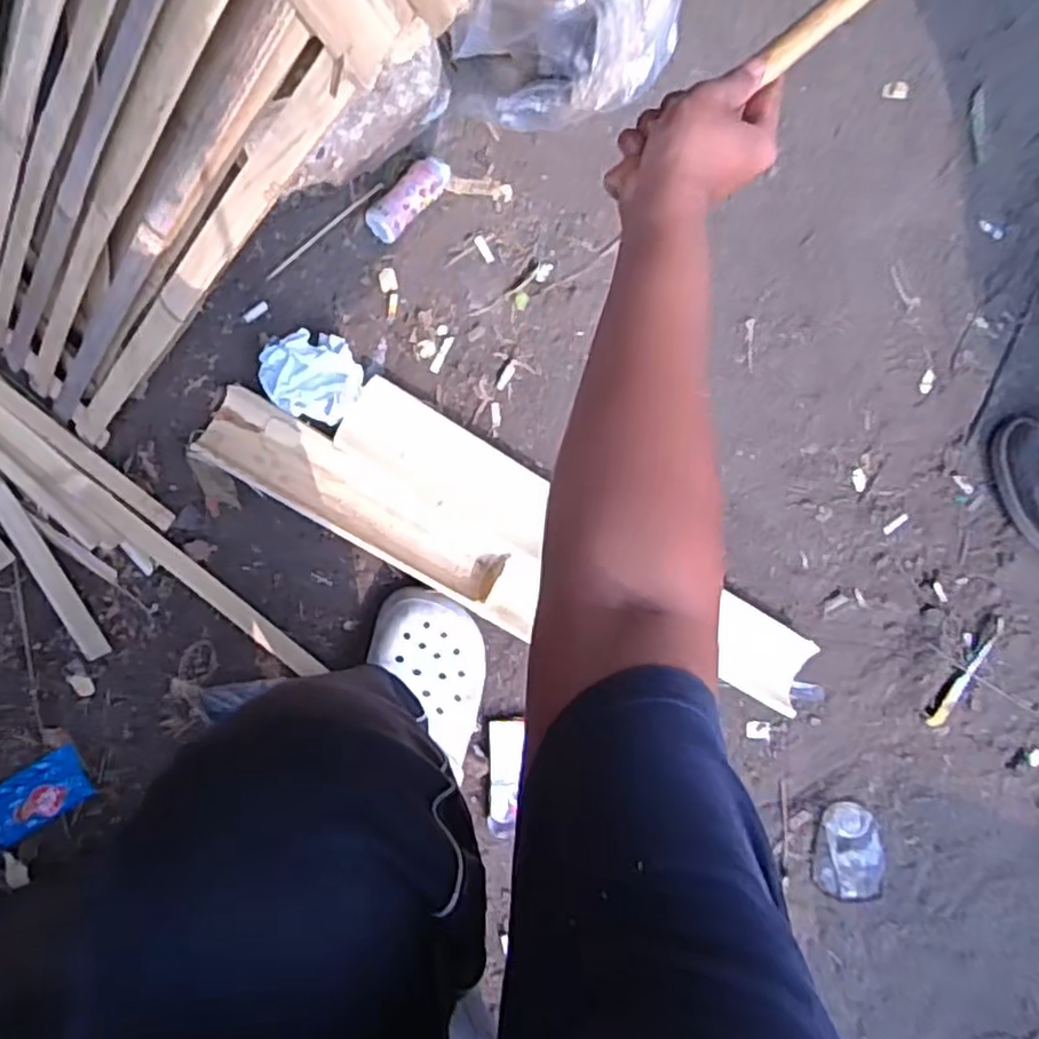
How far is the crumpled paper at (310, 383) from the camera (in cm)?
71.8
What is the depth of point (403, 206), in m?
0.73
